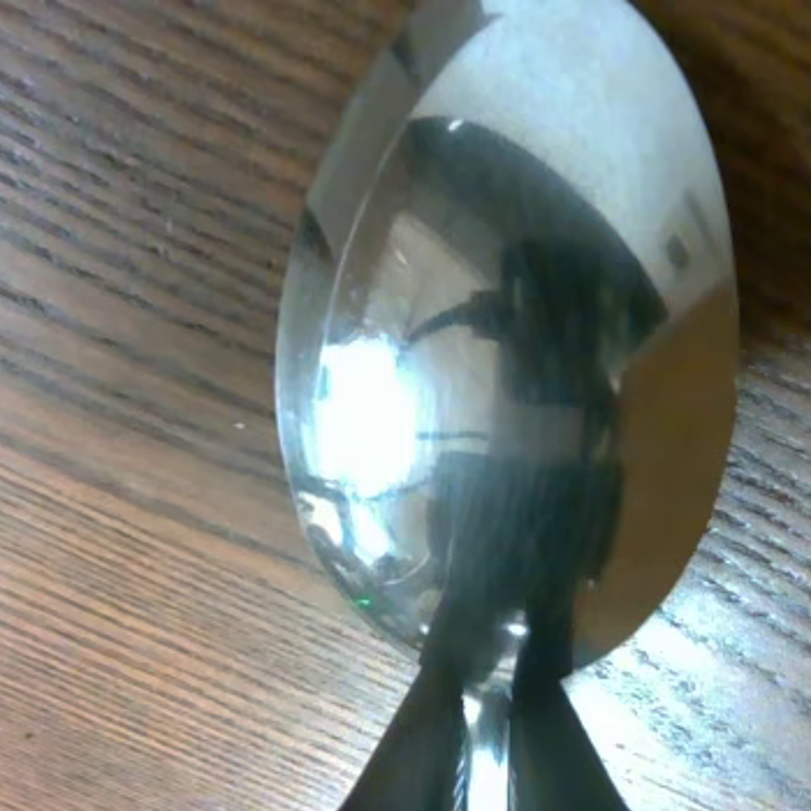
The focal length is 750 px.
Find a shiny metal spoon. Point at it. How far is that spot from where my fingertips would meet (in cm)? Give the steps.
Where the fingertips would meet: at (480, 690), depth ≈ 9.5 cm
Shiny metal spoon: at (506, 327), depth ≈ 7.2 cm
Ahead = object depth - fingertip depth = 7.2 - 9.5 = -2.3 cm
Right of the fingertips ≈ 0.2 cm
Down from the fingertips ≈ -4.3 cm
Distance = √(ahead² + right² + down²) = √((-2.3)² + 0.2² + (-4.3)²) = 4.9 cm
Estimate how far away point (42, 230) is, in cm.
7.8
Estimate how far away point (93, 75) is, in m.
0.071
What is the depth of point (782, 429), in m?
0.077
